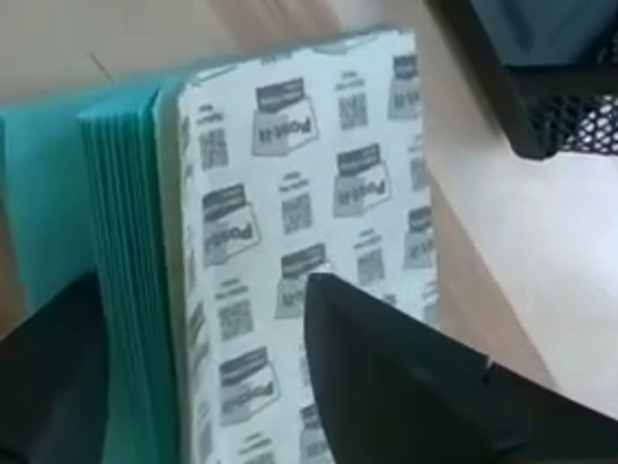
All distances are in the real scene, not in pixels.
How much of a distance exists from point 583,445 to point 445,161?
94 mm

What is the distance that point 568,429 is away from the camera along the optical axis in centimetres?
7.1

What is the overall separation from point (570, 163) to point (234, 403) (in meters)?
0.101

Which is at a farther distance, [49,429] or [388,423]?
[388,423]

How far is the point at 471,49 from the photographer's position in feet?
0.498

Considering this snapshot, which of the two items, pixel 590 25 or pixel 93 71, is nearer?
pixel 93 71

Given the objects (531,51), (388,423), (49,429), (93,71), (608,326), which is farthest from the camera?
(608,326)

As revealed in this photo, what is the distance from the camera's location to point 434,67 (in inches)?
5.88

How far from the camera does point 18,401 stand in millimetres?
63

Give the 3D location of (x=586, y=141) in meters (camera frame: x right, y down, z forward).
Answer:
(0.054, -0.019, 0.158)

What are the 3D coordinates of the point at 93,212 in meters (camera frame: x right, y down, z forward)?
(-0.031, -0.003, 0.100)

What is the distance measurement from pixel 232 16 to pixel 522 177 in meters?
0.082

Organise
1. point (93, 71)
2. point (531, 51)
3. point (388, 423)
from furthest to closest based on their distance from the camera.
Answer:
point (531, 51), point (93, 71), point (388, 423)

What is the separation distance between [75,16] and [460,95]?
0.275 ft

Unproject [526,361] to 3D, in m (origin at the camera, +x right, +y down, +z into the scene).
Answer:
(0.049, 0.030, 0.186)

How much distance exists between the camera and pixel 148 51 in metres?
0.111

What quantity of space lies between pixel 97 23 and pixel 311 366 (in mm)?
61

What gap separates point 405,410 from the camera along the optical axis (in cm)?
8.1

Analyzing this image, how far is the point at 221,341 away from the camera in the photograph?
118 millimetres

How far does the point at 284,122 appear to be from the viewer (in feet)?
0.388

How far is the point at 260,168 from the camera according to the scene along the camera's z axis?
0.116 metres

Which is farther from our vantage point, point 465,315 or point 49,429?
point 465,315

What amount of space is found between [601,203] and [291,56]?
0.331 feet
